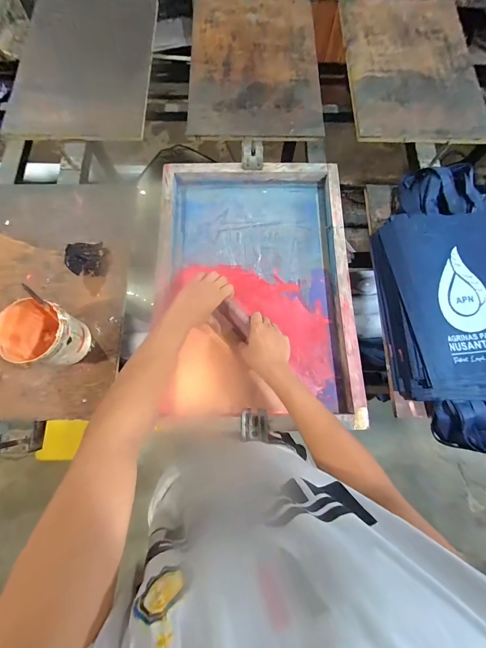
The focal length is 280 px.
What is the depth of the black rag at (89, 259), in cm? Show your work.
Edges: (64, 259), (108, 259)
Real size ≈ 10.5 cm
Size in pixels = 108 − 64 = 44 px
Distance from the camera = focal length × real size ÷ size in pixels = 280 × 10.5 ÷ 44 = 66.8 cm
